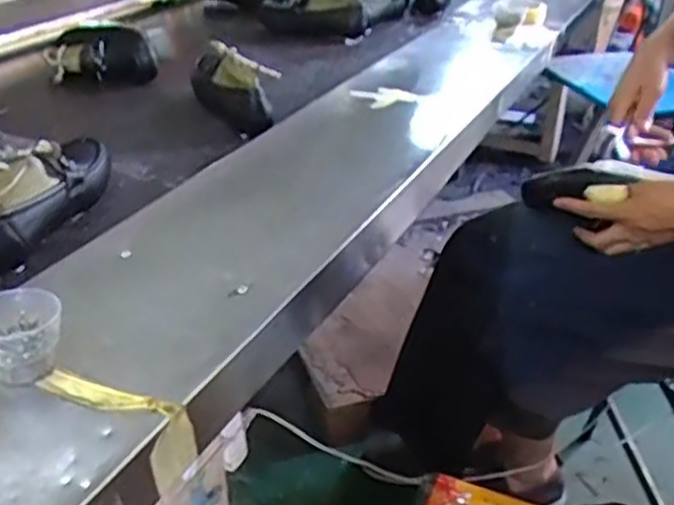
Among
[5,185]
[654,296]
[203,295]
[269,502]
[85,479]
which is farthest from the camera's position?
[269,502]

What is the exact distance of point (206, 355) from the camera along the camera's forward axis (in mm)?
577

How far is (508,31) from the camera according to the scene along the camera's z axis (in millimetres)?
1481

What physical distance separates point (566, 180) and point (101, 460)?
0.749 m

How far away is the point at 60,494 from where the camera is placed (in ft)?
1.480

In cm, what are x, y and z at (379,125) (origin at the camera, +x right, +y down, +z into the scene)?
(6.3, -18.7, 109.3)

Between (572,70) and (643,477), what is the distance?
33.18 inches

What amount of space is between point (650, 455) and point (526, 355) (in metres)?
0.498

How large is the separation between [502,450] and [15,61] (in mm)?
1094

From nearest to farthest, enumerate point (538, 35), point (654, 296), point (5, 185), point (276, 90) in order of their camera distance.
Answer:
point (5, 185), point (654, 296), point (276, 90), point (538, 35)

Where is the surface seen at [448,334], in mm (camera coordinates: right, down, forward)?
(146, 108, 969)

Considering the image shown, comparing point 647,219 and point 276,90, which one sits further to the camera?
point 276,90

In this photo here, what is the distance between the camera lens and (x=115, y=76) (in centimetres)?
125.1

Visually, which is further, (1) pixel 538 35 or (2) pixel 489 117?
(1) pixel 538 35

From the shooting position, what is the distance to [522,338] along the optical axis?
92.8 cm

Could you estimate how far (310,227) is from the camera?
2.620 feet

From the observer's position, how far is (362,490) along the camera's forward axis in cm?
137.0

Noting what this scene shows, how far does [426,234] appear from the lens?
2.105 m

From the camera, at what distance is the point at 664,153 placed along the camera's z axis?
1.117 metres

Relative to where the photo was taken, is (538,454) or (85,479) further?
(538,454)

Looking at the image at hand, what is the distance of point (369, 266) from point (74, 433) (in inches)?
14.19

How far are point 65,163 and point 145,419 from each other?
0.404 metres

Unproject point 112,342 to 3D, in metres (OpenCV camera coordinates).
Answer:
(-0.176, 0.071, 0.582)
